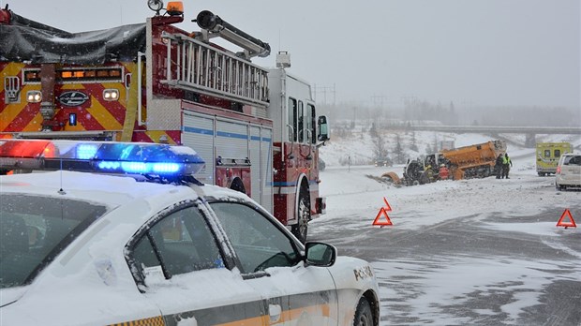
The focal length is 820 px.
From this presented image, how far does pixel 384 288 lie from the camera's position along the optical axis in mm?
10289

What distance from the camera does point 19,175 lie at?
12.8ft

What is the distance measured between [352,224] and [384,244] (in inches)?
201

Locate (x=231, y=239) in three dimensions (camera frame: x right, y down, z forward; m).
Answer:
(-0.31, 0.41, 4.39)

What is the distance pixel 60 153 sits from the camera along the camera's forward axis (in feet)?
14.2

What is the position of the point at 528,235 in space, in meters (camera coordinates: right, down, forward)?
(5.16, 1.58, 17.88)

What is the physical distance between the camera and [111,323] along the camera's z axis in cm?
296

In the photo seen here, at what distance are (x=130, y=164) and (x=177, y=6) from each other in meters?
6.29

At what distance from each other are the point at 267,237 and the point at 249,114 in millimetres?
7860

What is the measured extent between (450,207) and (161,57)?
18.7 meters

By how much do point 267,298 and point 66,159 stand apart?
1265 millimetres

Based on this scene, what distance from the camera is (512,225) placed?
2056 cm

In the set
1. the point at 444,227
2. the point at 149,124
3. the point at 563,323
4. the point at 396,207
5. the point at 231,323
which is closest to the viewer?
the point at 231,323

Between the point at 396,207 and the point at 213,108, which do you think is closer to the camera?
the point at 213,108

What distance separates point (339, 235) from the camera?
17.7 metres

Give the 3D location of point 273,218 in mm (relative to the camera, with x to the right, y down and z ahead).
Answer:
(-103, 332, 4902)

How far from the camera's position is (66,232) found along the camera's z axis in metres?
3.29

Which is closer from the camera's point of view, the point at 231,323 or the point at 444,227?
the point at 231,323

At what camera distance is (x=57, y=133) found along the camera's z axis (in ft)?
33.9

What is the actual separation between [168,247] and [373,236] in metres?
14.0

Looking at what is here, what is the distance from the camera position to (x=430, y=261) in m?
13.1

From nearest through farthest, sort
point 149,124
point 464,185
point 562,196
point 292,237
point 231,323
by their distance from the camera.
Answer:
1. point 231,323
2. point 292,237
3. point 149,124
4. point 562,196
5. point 464,185
